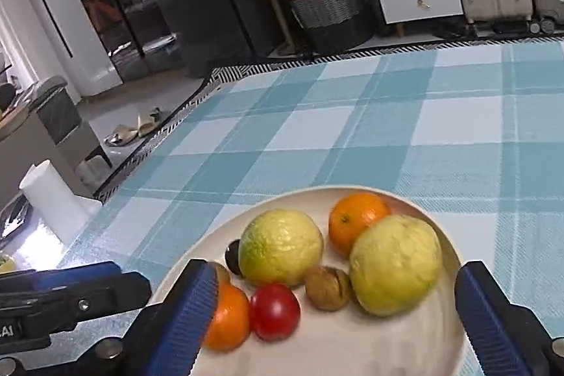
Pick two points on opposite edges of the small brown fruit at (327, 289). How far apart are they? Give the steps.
Actual size ≈ 2.5 cm
Endpoints: (327, 266), (327, 312)
Size in the image = 312 − 266 = 46 px
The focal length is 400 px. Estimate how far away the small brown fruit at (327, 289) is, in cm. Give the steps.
Depth = focal length × actual size / size in the image = 400 × 2.5 / 46 = 21.7 cm
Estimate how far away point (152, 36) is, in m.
2.286
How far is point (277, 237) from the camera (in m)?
0.218
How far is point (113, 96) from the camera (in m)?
2.708
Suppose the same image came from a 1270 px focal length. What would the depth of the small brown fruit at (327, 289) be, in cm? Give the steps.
Depth = focal length × actual size / size in the image = 1270 × 2.5 / 46 = 69.0 cm
